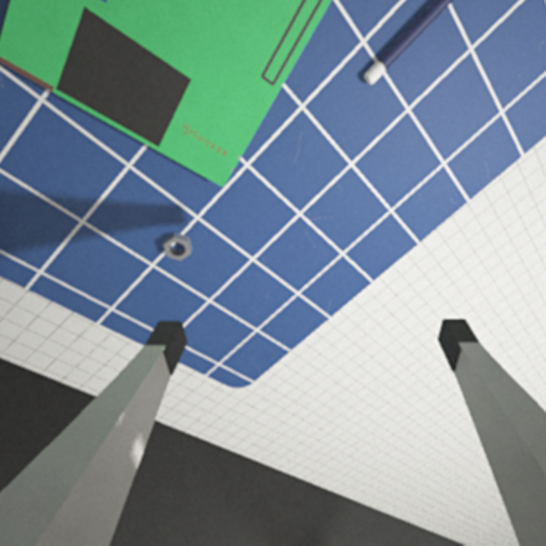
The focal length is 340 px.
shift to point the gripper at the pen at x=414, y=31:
6 cm to the right and 11 cm up
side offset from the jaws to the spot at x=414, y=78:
7 cm to the right
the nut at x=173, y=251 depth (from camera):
24 cm
